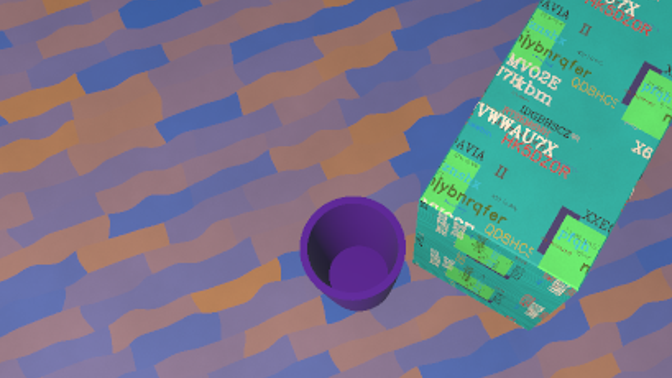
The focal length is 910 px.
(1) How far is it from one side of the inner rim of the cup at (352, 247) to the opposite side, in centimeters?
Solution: 5.0
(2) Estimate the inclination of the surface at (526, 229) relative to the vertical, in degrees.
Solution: 90
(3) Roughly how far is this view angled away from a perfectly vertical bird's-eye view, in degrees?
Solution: 16
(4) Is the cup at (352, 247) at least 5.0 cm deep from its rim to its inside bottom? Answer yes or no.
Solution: Yes
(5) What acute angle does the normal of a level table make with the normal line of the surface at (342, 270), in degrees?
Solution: 0
